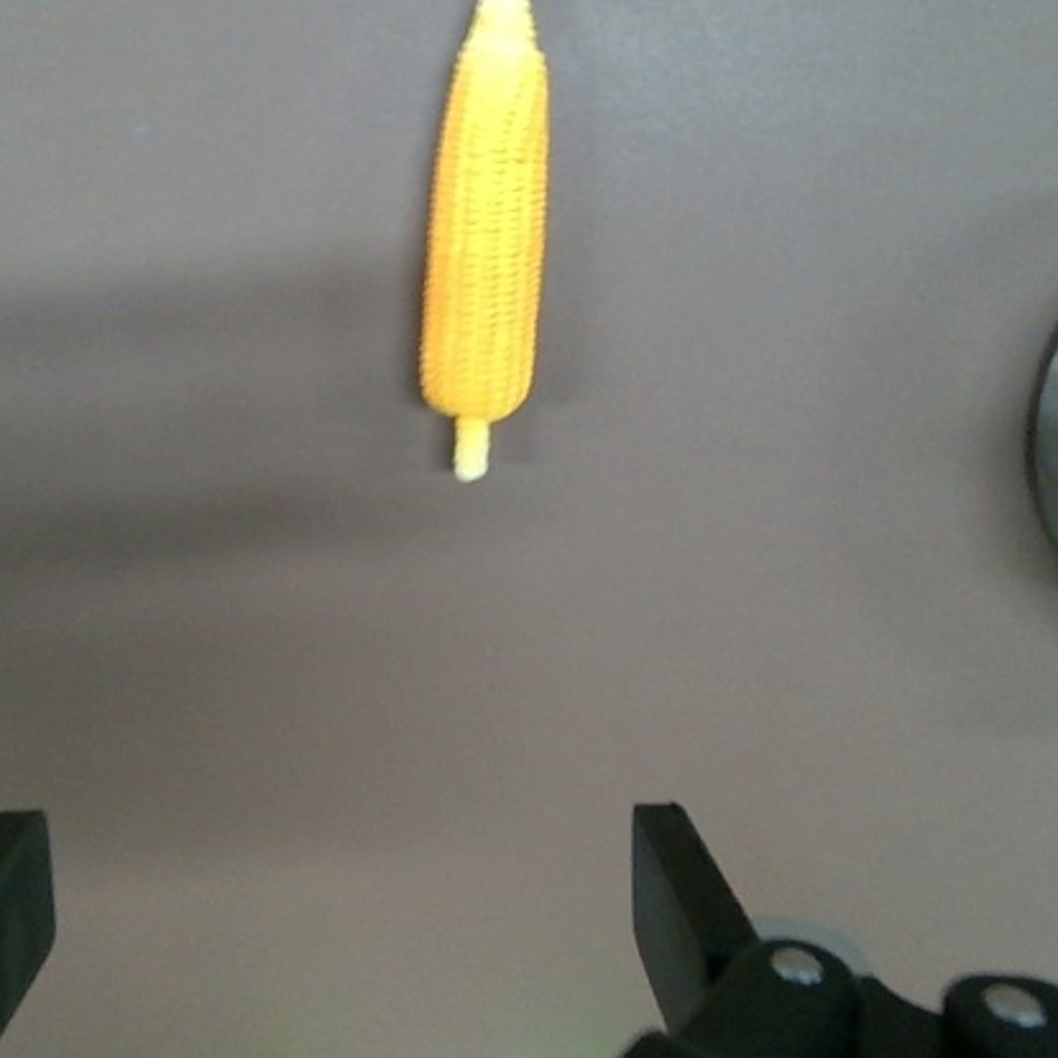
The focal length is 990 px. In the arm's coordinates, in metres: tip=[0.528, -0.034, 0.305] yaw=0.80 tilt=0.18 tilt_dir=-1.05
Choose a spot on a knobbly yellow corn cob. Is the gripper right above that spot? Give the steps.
Knobbly yellow corn cob: pixel (489, 198)
Spot straight below the gripper: (412, 396)
Gap right in the image ~ 0.033 m
Gap up in the image ~ 0.091 m
Image right, in the arm's axes = (cos(yaw), sin(yaw)) = (cos(0.80), sin(0.80)) = (0.697, 0.717)
Image up, in the arm's axes = (-sin(yaw), cos(yaw)) = (-0.717, 0.697)
Move = gap right * image right + gap up * image up = 0.033 * (0.697, 0.717) + 0.091 * (-0.717, 0.697) = (-0.042, 0.087) m
Goal = tip + move = (0.528, -0.034) + (-0.042, 0.087) = (0.486, 0.053) m
Distance to move = sqrt((-0.042)**2 + 0.087**2) = 0.097 m
Lined up (within 0.02 m)? 0.097 >= 0.02, so no
